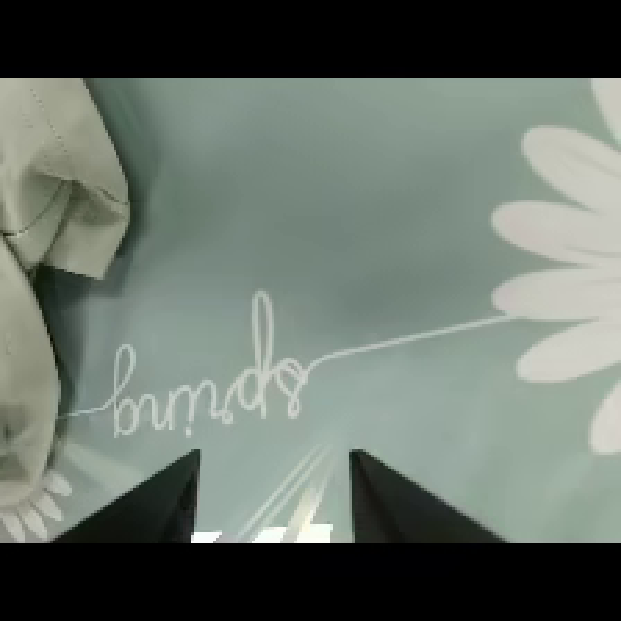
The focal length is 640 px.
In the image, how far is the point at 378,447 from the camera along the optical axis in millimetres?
229

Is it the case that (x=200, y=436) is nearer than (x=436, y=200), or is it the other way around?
(x=436, y=200)

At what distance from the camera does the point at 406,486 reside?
164 mm

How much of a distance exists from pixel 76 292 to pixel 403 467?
15.4 centimetres

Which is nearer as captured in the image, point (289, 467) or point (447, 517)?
point (447, 517)

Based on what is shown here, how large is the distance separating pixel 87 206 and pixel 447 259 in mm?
142

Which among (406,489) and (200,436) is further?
(200,436)

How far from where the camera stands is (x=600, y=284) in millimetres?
179

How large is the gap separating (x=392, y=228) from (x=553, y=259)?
0.157 feet

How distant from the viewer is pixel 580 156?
170mm

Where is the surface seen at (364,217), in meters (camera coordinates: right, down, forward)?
(0.030, -0.041, 0.203)

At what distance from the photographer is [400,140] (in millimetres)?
189

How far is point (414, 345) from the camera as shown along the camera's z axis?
0.685 ft

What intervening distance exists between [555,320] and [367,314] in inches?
2.28

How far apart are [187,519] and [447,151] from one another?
0.422ft

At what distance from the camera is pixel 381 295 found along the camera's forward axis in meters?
0.209

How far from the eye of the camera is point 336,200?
0.675ft

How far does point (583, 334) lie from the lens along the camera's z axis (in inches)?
7.31

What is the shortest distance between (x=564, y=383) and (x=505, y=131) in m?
0.076

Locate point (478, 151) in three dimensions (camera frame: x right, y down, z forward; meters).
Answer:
(0.059, -0.055, 0.181)

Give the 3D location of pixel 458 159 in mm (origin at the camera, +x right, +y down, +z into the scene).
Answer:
(55, -54, 184)
